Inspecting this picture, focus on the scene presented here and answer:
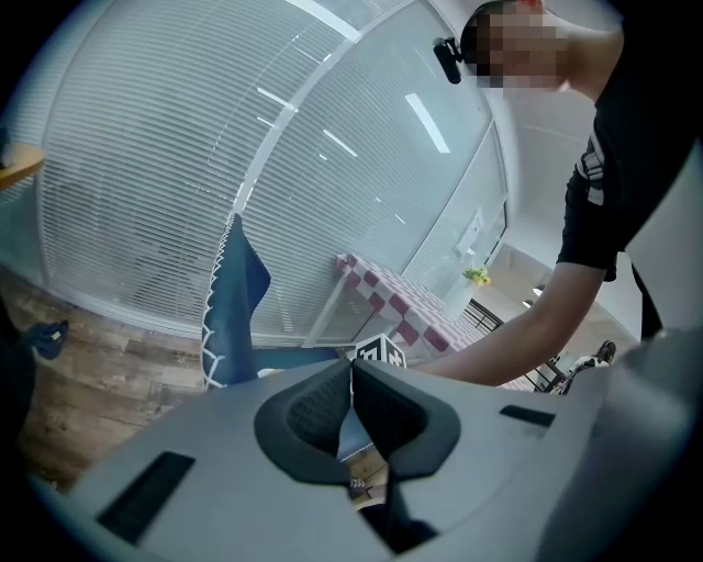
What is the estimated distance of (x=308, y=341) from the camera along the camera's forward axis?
3.469 feet

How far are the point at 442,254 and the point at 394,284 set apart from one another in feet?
3.100

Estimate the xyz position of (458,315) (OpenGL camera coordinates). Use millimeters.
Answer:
(587, -210, -823)

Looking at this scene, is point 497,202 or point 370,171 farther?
point 497,202

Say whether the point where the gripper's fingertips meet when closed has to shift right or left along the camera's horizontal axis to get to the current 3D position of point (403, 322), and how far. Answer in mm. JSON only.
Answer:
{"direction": "right", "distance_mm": 175}

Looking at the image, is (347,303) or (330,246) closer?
(330,246)

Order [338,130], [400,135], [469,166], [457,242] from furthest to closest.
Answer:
1. [457,242]
2. [469,166]
3. [400,135]
4. [338,130]

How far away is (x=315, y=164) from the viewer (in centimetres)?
60.3

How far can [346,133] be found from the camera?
581 millimetres

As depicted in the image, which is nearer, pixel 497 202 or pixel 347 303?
pixel 347 303

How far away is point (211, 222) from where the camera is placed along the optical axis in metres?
0.513

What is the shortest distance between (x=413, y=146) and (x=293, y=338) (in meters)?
1.420

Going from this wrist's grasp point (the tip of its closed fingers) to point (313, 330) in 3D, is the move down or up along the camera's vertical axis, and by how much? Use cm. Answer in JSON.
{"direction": "down", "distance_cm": 29.3}

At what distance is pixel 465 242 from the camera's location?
156.8 centimetres

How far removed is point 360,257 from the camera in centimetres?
96.5

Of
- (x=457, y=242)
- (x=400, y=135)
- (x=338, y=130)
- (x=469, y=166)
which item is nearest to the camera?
(x=338, y=130)

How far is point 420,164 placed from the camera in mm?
830

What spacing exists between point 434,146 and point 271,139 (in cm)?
92.3

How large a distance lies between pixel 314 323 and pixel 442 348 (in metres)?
0.836

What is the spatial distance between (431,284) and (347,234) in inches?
46.63

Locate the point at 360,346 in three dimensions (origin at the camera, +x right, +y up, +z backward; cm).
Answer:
(1.2, -11.5, -26.6)

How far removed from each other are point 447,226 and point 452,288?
1.090m

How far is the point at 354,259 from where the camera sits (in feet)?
2.806

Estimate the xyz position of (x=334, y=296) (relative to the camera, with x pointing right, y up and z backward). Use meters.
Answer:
(-0.112, -0.110, -0.955)

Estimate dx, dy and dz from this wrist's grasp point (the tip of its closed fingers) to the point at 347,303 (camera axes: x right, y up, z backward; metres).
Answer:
(-0.052, -0.131, -1.071)

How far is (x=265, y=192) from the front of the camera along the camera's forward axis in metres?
0.569

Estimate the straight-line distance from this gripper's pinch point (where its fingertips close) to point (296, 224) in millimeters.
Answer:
713
